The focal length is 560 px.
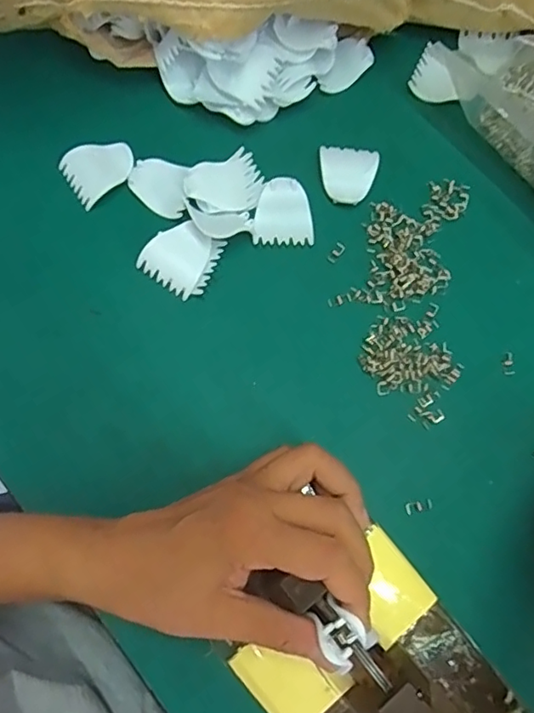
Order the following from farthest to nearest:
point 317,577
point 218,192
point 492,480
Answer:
point 218,192, point 492,480, point 317,577

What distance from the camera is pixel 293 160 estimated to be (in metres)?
0.376

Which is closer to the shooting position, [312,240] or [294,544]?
[294,544]

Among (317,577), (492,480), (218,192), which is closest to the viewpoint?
(317,577)

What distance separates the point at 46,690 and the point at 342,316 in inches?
10.83

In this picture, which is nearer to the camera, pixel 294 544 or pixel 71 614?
pixel 294 544

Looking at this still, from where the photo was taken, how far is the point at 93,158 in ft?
1.212

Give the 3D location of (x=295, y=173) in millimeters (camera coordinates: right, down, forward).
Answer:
(19, -122, 373)

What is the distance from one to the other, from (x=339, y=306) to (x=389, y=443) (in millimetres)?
91

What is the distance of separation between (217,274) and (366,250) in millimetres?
99

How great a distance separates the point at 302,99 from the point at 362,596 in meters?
0.317

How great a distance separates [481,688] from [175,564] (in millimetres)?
183

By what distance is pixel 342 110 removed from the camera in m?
0.393

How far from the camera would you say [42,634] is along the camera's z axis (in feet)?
1.243

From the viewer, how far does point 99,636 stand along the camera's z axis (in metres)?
0.386

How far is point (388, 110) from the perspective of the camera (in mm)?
393

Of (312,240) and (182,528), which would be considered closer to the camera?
(182,528)

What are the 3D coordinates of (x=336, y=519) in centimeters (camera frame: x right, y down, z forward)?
(3.4, 7.9, 27.3)

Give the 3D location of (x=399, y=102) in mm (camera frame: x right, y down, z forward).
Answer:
(93, -179, 395)

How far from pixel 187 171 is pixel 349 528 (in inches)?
9.60

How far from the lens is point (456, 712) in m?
0.296

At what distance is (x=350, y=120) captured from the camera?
0.389 metres

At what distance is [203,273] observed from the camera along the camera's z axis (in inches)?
13.98
